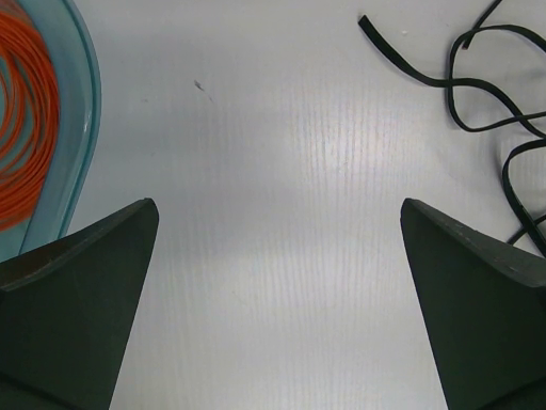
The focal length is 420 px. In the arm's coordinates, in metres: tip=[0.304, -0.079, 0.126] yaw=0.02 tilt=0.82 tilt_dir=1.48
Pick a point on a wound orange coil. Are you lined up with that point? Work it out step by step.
Wound orange coil: pixel (2, 111)
Spot straight below the gripper: (260, 174)
Gap right in the picture ≈ -0.149 m
Gap up in the picture ≈ 0.040 m
Picture right, in the arm's axes = (cos(yaw), sin(yaw)) = (cos(0.02), sin(0.02)) = (1.000, 0.020)
Picture up, in the arm's axes = (-sin(yaw), cos(yaw)) = (-0.020, 1.000)
Move = gap right × picture right + gap up × picture up = -0.149 × (1.000, 0.020) + 0.040 × (-0.020, 1.000) = (-0.150, 0.037) m
Goal = tip + move = (0.304, -0.079) + (-0.150, 0.037) = (0.154, -0.042) m
Length of the move = √((-0.150)² + 0.037²) = 0.154 m
Lined up (within 0.02 m)? 0.154 ≥ 0.02, so no
